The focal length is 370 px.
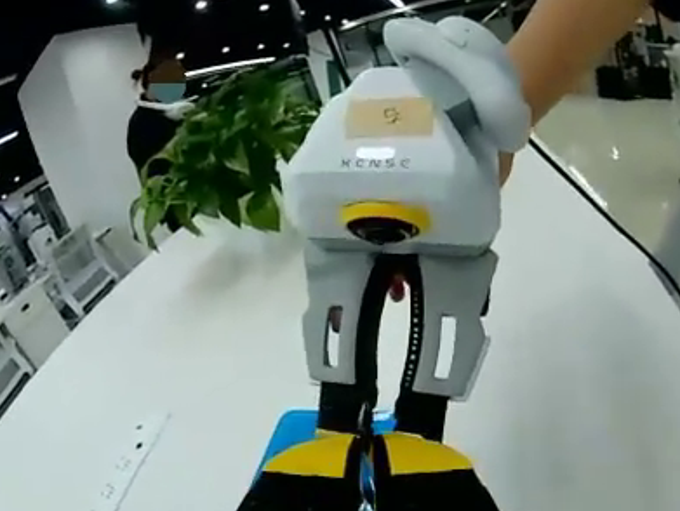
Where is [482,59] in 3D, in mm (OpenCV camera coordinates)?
(40, -57, 90)

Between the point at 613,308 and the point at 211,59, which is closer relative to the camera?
the point at 613,308

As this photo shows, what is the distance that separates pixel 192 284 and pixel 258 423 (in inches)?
18.42

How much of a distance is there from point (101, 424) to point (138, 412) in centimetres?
7.9

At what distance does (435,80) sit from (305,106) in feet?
1.939

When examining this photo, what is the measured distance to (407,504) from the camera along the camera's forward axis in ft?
0.206

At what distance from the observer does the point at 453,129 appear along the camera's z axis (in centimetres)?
9.4

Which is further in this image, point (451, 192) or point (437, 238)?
point (437, 238)

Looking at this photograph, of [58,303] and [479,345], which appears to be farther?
[58,303]

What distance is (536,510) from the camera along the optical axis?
17.1 cm

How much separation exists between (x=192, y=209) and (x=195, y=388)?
0.296 m

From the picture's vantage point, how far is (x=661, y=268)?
0.953ft

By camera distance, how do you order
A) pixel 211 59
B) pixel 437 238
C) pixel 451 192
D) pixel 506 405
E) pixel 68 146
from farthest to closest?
pixel 211 59 > pixel 68 146 > pixel 506 405 > pixel 437 238 > pixel 451 192

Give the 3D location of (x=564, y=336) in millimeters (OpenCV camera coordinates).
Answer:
(207, 74, 288)

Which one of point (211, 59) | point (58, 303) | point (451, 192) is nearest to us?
point (451, 192)

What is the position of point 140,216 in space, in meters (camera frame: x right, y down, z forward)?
(-0.370, -0.074, 0.605)

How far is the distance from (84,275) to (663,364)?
117.00 inches

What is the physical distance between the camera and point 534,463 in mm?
202

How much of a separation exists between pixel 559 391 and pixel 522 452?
6.3 centimetres

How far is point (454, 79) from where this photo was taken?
9.8 centimetres

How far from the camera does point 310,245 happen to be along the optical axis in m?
0.161

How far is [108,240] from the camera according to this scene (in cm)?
256.4

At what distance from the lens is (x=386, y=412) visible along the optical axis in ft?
0.968
